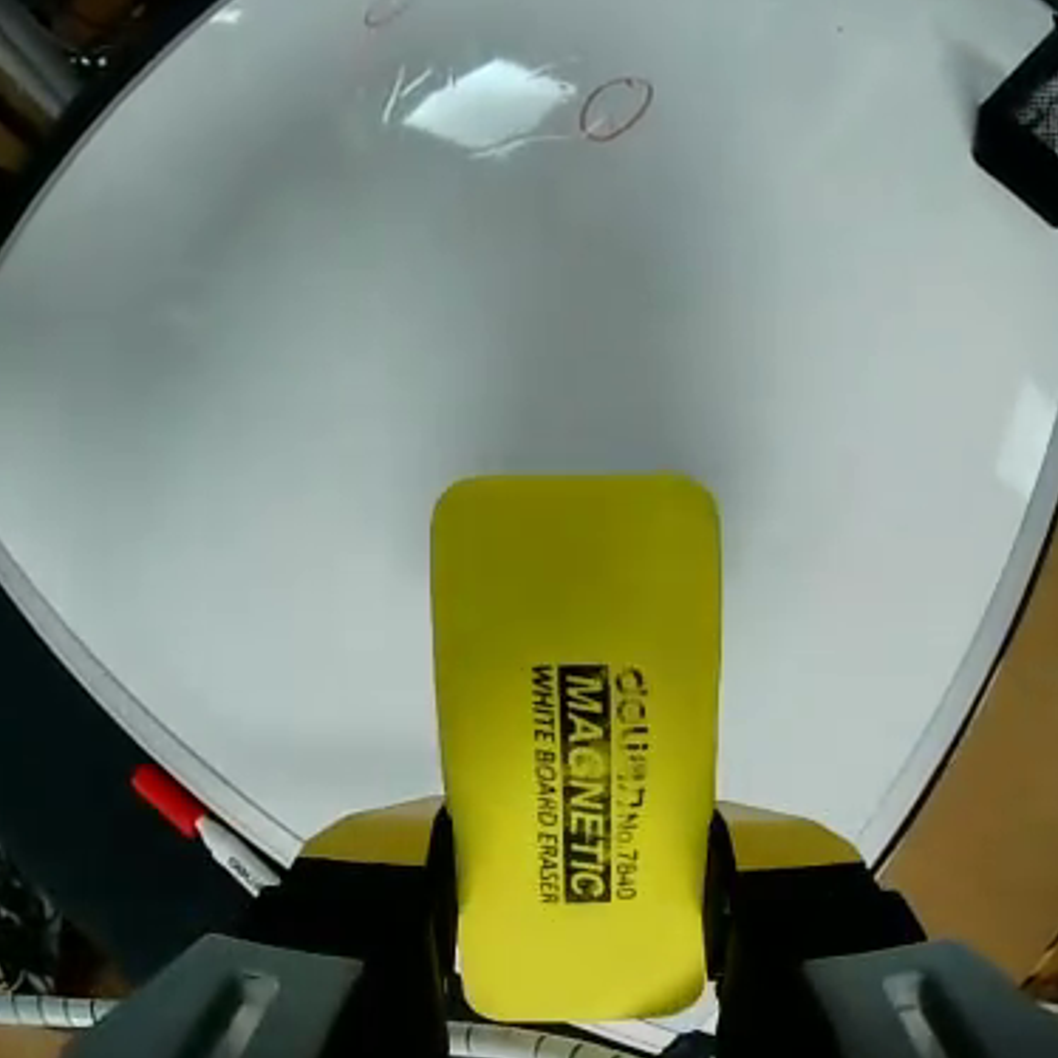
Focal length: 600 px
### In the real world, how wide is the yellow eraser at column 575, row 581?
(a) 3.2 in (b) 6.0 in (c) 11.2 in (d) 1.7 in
(d)

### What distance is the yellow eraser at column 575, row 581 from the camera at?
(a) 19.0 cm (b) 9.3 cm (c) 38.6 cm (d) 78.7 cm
(b)

